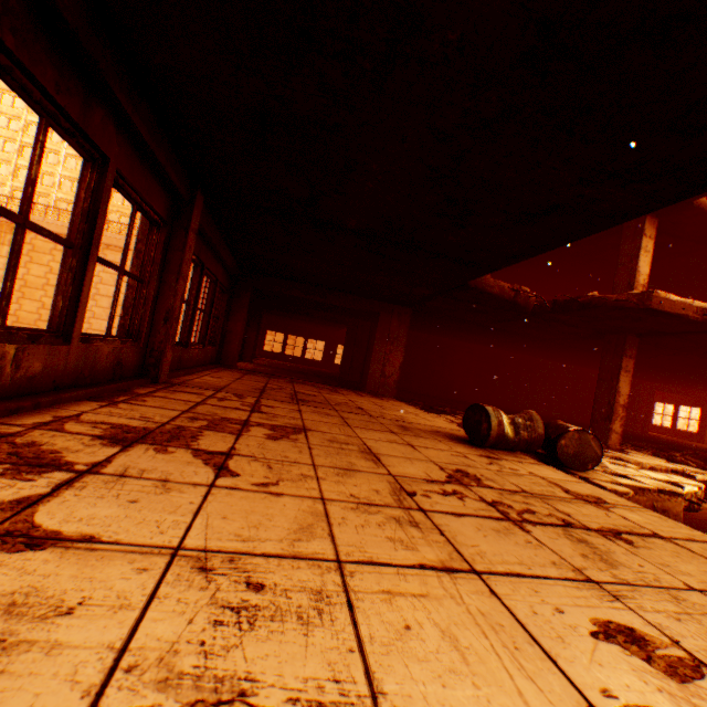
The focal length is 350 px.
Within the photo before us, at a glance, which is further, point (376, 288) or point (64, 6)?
point (376, 288)

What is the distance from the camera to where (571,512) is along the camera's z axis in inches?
95.1

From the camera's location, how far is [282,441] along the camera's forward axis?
2840mm

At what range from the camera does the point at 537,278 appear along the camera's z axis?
48.5ft

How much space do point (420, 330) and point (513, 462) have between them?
456 inches

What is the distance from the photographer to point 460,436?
491 cm

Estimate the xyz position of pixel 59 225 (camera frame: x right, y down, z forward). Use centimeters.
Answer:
(-3264, -1414, 3919)

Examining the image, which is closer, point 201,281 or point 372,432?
point 372,432

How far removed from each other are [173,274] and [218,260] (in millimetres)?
2966

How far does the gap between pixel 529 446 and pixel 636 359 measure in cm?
1086

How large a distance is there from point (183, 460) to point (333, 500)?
0.89m

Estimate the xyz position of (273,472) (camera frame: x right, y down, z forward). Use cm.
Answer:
(-47, 70, 209)

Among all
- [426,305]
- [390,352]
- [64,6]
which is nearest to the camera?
[64,6]

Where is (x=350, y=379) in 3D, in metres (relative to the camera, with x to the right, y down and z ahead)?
(-0.12, 1.12, 15.22)

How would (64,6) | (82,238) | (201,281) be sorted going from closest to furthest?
(64,6) < (82,238) < (201,281)

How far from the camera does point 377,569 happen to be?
1281mm

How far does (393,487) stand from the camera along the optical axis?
2221 millimetres

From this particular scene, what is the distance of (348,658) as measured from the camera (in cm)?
87

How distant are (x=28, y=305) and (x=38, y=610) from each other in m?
52.0

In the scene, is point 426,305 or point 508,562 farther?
point 426,305

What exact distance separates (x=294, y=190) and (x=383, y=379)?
268 inches

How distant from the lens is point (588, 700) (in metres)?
0.88

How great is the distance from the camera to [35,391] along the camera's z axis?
258 cm
